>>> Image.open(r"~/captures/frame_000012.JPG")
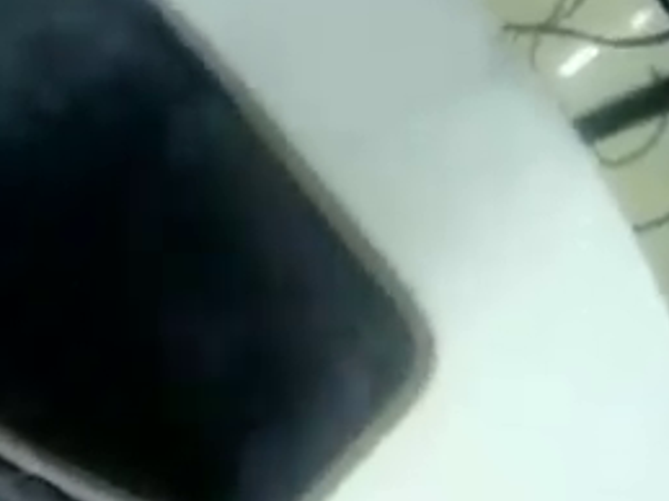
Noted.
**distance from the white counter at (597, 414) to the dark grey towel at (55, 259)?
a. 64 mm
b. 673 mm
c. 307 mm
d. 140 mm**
c. 307 mm

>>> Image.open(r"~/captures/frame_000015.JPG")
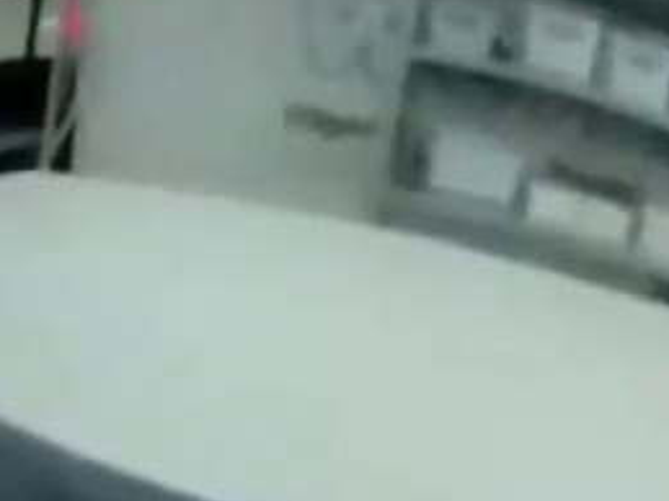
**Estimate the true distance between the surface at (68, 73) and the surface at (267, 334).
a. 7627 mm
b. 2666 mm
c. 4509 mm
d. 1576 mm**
b. 2666 mm

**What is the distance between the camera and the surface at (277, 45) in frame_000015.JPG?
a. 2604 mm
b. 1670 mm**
a. 2604 mm

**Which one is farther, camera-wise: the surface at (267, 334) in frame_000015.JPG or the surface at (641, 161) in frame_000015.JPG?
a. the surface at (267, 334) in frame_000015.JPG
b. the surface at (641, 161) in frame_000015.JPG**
b. the surface at (641, 161) in frame_000015.JPG

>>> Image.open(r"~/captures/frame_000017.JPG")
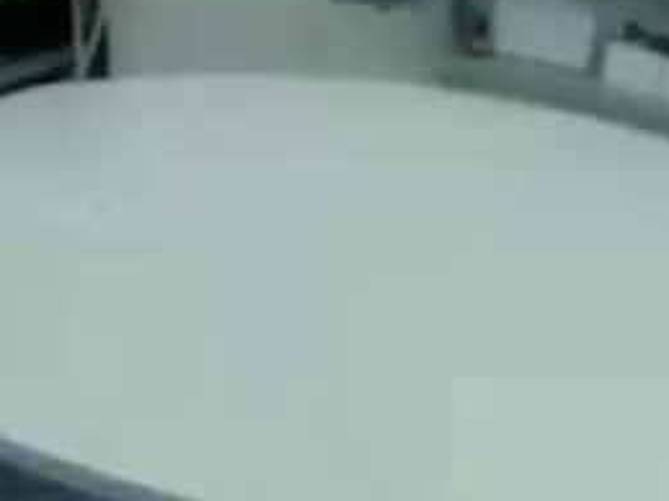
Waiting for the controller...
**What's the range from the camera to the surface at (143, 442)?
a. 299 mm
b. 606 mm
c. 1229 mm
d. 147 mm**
d. 147 mm

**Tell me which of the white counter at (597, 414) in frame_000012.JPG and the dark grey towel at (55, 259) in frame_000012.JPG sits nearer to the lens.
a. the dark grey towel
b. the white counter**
a. the dark grey towel

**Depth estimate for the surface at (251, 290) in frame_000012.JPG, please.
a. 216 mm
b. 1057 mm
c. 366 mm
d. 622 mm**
a. 216 mm

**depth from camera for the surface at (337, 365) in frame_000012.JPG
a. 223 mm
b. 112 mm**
a. 223 mm

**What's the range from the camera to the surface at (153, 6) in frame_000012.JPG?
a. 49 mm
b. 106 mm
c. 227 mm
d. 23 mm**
c. 227 mm

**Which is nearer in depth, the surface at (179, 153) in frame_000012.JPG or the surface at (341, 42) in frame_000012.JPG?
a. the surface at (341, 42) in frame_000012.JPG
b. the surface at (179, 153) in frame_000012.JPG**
b. the surface at (179, 153) in frame_000012.JPG

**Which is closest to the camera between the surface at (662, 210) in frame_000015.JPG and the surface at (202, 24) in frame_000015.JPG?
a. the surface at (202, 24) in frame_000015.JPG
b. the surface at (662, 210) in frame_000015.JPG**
b. the surface at (662, 210) in frame_000015.JPG

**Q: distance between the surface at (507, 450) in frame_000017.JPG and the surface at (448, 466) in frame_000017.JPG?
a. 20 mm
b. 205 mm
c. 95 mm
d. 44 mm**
a. 20 mm

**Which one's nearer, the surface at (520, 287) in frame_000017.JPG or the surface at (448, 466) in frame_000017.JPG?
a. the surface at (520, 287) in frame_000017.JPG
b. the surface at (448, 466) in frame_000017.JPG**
b. the surface at (448, 466) in frame_000017.JPG

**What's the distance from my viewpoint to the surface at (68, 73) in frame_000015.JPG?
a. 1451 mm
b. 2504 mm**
b. 2504 mm

